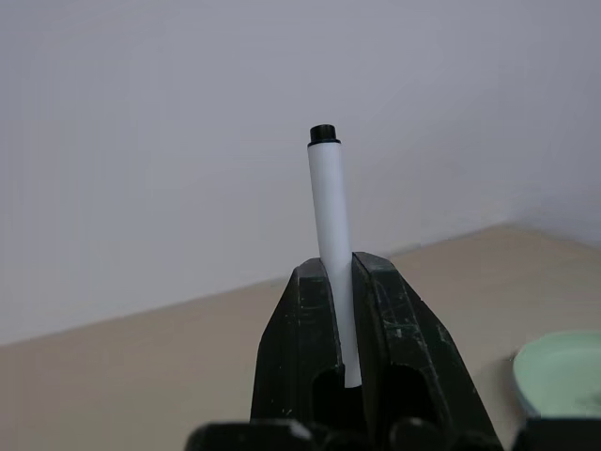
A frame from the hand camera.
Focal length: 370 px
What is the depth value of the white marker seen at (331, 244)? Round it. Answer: 0.09 metres
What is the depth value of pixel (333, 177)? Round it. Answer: 0.09 metres
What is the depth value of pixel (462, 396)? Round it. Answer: 0.06 metres
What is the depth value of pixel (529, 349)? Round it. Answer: 0.37 metres
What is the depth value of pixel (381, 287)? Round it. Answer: 0.07 metres
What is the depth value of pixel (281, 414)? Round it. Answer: 0.06 metres
